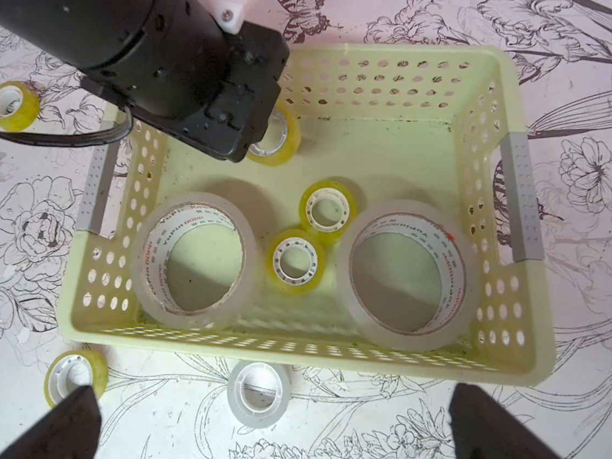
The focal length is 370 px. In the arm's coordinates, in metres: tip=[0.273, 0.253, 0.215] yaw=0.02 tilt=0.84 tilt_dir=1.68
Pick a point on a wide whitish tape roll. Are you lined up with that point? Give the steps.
Wide whitish tape roll: at (414, 220)
Going straight down, the gripper lands at: (303, 373)
Gap right in the picture ≈ 0.087 m
Gap up in the picture ≈ 0.102 m
Picture right, in the arm's axes = (cos(yaw), sin(yaw)) = (cos(0.02), sin(0.02)) = (1.000, 0.020)
Picture up, in the arm's axes = (-sin(yaw), cos(yaw)) = (-0.020, 1.000)
Move = gap right × picture right + gap up × picture up = 0.087 × (1.000, 0.020) + 0.102 × (-0.020, 1.000) = (0.085, 0.104) m
New position = tip + move = (0.273, 0.253) + (0.085, 0.104) = (0.358, 0.357) m
Distance to move = √(0.085² + 0.104²) = 0.134 m
Lined up (within 0.02 m)? 0.134 ≥ 0.02, so no
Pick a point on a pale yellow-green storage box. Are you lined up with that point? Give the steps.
Pale yellow-green storage box: at (407, 115)
Going straight down, the gripper lands at: (303, 373)
Gap right in the picture ≈ 0.099 m
Gap up in the picture ≈ 0.205 m
Picture right, in the arm's axes = (cos(yaw), sin(yaw)) = (cos(0.02), sin(0.02)) = (1.000, 0.020)
Picture up, in the arm's axes = (-sin(yaw), cos(yaw)) = (-0.020, 1.000)
Move = gap right × picture right + gap up × picture up = 0.099 × (1.000, 0.020) + 0.205 × (-0.020, 1.000) = (0.095, 0.207) m
New position = tip + move = (0.273, 0.253) + (0.095, 0.207) = (0.368, 0.460) m
Distance to move = √(0.095² + 0.207²) = 0.228 m
Lined up (within 0.02 m)? 0.228 ≥ 0.02, so no
